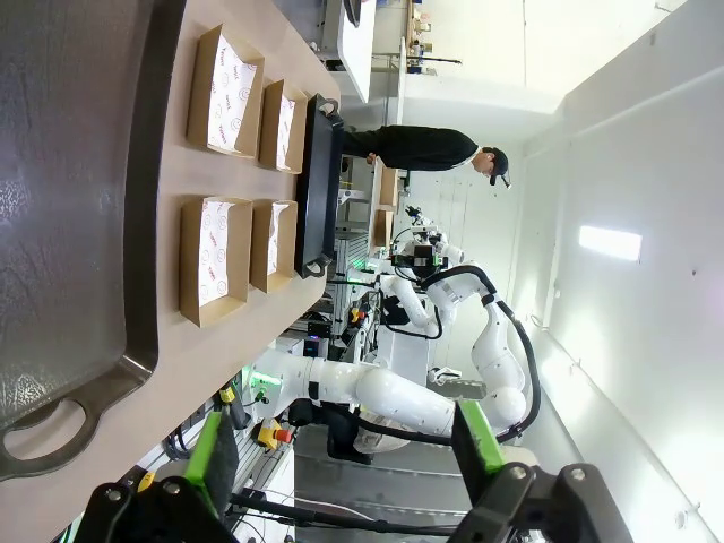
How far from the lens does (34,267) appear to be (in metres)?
0.227

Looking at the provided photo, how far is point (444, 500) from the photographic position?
12.271 ft

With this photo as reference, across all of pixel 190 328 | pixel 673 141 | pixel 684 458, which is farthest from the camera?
pixel 673 141

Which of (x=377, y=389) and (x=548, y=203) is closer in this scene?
(x=377, y=389)

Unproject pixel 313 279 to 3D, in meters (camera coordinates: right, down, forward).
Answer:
(-0.109, 0.001, 1.092)

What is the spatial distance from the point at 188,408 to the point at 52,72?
41.1cm

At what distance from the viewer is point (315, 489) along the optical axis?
4.042 m

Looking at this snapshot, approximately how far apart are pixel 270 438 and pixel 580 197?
136.46 inches

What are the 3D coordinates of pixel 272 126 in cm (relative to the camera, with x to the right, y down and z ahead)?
(-12.8, -23.8, 59.8)

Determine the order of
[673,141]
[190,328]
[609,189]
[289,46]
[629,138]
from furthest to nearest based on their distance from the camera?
[609,189] → [629,138] → [673,141] → [289,46] → [190,328]

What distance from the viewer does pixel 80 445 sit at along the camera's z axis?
242mm

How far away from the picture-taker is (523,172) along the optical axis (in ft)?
14.955

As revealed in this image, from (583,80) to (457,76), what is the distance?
4.519 ft

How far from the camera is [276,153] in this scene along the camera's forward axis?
61.3 cm

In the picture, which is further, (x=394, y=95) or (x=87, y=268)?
(x=394, y=95)

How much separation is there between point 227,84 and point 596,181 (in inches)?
138.51

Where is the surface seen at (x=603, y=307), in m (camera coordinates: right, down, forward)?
(1.992, 0.220, 2.872)

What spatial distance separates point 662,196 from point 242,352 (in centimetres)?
279.2

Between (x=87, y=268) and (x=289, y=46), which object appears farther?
(x=289, y=46)

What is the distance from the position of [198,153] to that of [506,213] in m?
4.743

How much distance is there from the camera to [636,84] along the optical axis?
2.374 metres

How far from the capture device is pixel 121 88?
11.22 inches

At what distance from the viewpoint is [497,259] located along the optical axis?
4846mm
